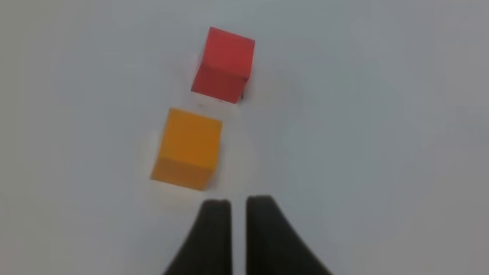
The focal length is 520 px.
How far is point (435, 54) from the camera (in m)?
0.542
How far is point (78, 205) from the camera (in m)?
0.351
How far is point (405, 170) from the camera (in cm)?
44.3
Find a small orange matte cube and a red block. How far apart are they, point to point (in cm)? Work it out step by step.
Small orange matte cube: pixel (187, 160), depth ≈ 34.7 cm
Red block: pixel (223, 74), depth ≈ 40.4 cm
Offset in the image plane ≈ 6.4 cm
Depth offset = 40.4 − 34.7 = 5.7 cm
Distance = √(offset in the image plane² + depth offset²) = √(6.4² + 5.7²) = 8.6 cm
